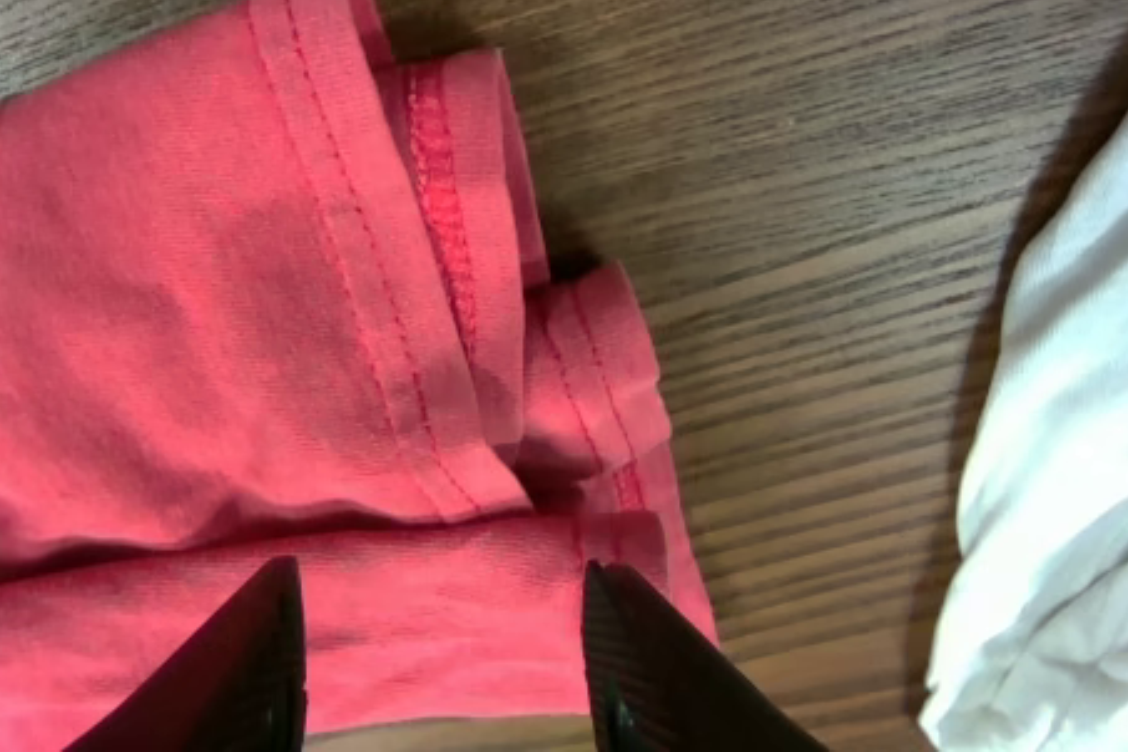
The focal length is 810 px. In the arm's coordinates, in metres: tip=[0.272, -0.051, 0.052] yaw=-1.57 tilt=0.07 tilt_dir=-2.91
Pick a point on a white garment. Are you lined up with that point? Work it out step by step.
White garment: at (1104, 616)
Where the gripper would land: (460, 406)
Error right in the picture ≈ 0.141 m
Error up in the picture ≈ -0.068 m
Picture right, in the arm's axes = (cos(yaw), sin(yaw)) = (cos(-1.57), sin(-1.57)) = (0.001, -1.000)
Picture up, in the arm's axes = (-sin(yaw), cos(yaw)) = (1.000, 0.001)
Move = error right × picture right + error up × picture up = 0.141 × (0.001, -1.000) + (-0.068) × (1.000, 0.001) = (-0.068, -0.141) m
Target = tip + move = (0.272, -0.051) + (-0.068, -0.141) = (0.204, -0.192) m
Length of the move = √((-0.068)² + (-0.141)²) = 0.157 m
Lined up (within 0.02 m)? 0.157 ≥ 0.02, so no
